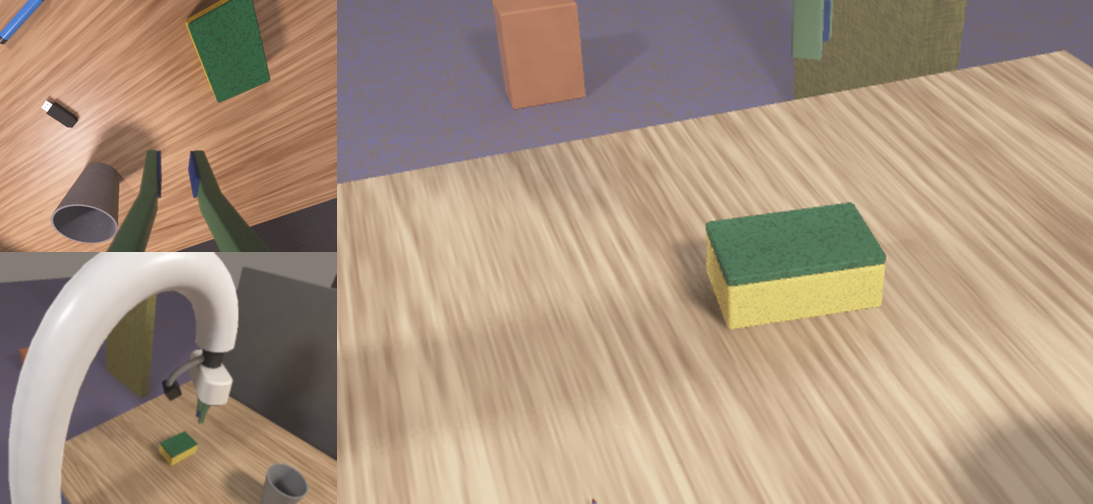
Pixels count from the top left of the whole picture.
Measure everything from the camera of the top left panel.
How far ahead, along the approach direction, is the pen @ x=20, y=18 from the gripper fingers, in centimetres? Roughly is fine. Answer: About 18 centimetres, forward only.
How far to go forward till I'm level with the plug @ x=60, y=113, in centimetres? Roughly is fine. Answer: That'd be 18 centimetres.
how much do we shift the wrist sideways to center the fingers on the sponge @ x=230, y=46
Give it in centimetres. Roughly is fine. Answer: Roughly 6 centimetres to the right for the sponge @ x=230, y=46.
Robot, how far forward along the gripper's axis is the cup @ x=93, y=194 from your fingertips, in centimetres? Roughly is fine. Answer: About 11 centimetres.
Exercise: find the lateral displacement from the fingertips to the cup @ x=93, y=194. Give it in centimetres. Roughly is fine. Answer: 9 centimetres to the left, roughly.
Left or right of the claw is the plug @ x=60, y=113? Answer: I'd say left.
